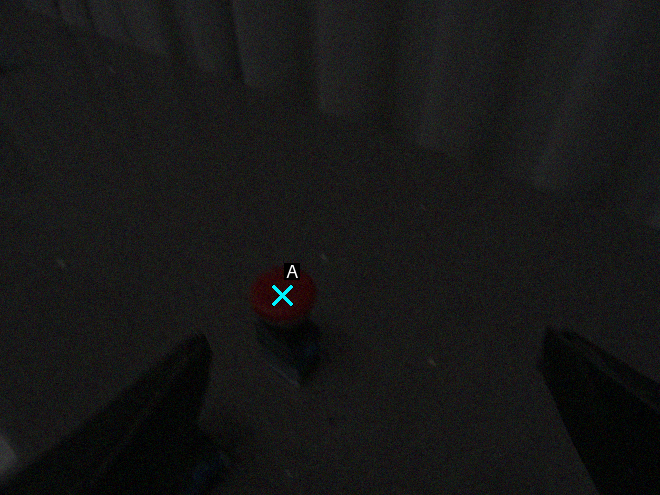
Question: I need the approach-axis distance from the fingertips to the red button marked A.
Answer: 10.9cm

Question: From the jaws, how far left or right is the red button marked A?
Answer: 3.5cm to the left

